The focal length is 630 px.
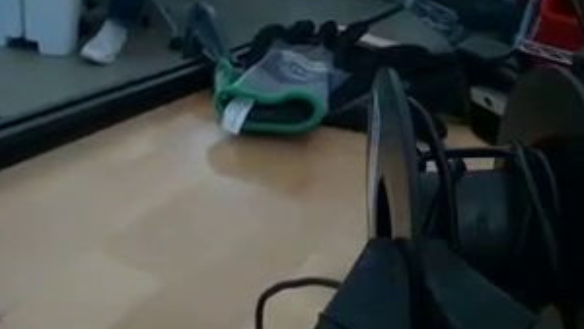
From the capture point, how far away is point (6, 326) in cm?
25.5

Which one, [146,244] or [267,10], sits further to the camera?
[267,10]

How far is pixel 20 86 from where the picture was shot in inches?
93.70

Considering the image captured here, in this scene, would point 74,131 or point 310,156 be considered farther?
point 310,156

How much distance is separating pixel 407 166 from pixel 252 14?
10.984 ft

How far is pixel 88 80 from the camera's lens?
2.522m

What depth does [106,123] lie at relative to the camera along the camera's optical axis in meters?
0.422

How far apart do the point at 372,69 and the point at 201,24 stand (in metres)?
0.152

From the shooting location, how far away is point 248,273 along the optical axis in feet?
1.008

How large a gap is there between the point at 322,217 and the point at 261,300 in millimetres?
88

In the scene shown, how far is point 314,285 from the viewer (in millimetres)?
306

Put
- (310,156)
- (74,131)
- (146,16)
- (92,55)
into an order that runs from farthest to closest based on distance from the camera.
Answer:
1. (146,16)
2. (92,55)
3. (310,156)
4. (74,131)

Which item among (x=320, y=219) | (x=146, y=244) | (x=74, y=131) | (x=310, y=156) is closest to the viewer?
(x=146, y=244)

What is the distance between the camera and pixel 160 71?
478mm

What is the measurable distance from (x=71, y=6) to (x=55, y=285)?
2.584m

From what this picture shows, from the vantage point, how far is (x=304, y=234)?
0.345 metres

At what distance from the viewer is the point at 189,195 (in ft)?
1.191

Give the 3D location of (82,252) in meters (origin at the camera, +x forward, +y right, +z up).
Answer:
(0.303, -0.096, -0.041)

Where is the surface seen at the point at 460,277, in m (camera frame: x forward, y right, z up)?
(0.085, 0.023, -0.016)

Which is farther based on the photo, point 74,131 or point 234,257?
point 74,131

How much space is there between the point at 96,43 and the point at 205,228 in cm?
255.6

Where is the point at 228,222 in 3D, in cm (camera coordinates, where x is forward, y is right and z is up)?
(34.4, -3.3, -3.1)

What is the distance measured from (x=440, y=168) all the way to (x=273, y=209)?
234 millimetres
